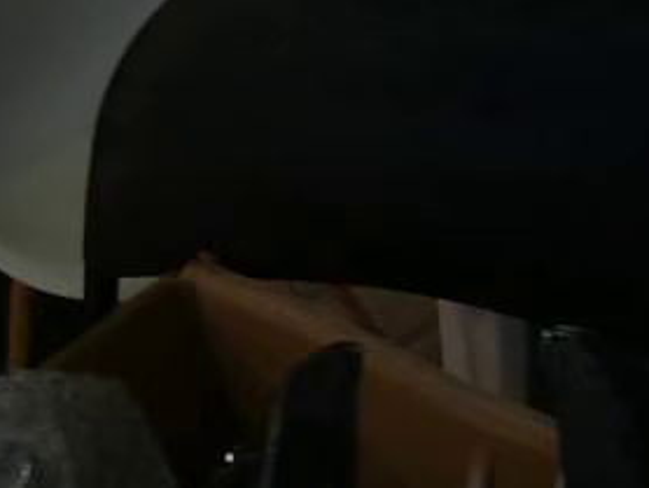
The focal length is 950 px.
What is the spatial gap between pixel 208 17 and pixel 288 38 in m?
0.05

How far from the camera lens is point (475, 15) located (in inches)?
16.55

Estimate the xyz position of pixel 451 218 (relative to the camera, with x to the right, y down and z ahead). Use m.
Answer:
(0.059, -0.012, 0.435)

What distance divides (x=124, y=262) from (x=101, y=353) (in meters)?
0.08

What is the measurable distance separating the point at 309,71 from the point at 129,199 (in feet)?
0.41

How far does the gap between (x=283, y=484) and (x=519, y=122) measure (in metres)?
0.35

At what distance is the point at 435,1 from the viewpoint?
1.406 ft

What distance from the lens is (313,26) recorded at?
17.95 inches

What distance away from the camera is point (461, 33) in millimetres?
424

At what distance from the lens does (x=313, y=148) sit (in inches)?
18.21

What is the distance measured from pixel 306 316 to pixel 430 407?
0.08 m

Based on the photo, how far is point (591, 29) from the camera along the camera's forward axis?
1.307 feet

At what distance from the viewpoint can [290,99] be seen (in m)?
0.47

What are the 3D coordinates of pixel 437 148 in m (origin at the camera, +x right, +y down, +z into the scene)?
(0.052, -0.044, 0.434)

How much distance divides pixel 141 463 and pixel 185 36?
212 mm

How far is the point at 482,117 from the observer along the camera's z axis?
0.42 m

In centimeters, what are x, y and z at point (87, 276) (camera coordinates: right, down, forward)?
(-13.1, 1.8, 53.8)

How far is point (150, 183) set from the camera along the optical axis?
0.51 m
